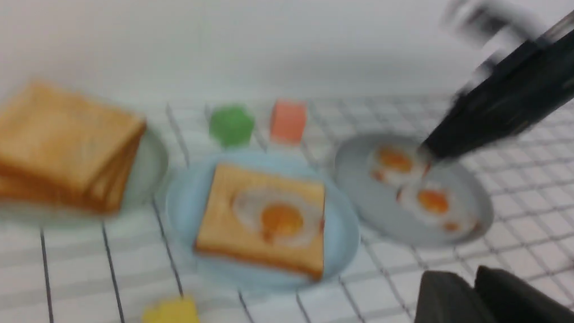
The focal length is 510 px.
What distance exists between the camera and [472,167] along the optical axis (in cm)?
70.0

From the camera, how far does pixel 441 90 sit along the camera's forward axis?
0.857 m

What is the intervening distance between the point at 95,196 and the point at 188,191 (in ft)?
0.316

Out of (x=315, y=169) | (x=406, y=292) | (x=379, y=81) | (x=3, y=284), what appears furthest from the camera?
(x=379, y=81)

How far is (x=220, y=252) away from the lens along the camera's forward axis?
44.6 centimetres

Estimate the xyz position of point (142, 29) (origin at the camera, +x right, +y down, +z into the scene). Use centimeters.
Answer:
(-15.8, -14.5, 56.1)

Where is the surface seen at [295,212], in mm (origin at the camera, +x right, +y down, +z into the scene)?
(8, 49, 488)

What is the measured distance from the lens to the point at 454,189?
629 millimetres

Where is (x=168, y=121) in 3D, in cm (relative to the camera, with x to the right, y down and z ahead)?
(-14.0, -4.7, 60.4)

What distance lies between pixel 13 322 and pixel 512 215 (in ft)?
1.801

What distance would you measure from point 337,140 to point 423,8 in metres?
0.229

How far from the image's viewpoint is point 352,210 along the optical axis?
21.18 inches

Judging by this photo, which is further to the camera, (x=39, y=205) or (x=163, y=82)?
(x=163, y=82)

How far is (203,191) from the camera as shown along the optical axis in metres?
0.511

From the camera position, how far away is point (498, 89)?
0.400 m

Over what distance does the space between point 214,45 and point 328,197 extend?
230 millimetres

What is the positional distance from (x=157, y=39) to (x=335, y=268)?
1.057 feet

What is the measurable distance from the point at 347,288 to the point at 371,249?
64 millimetres

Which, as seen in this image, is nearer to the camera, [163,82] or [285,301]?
[285,301]

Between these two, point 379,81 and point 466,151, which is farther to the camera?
point 379,81

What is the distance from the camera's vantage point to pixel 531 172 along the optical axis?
28.83 inches

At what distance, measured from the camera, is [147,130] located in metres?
0.549

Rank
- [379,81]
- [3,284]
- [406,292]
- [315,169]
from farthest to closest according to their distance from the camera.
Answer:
[379,81], [315,169], [406,292], [3,284]
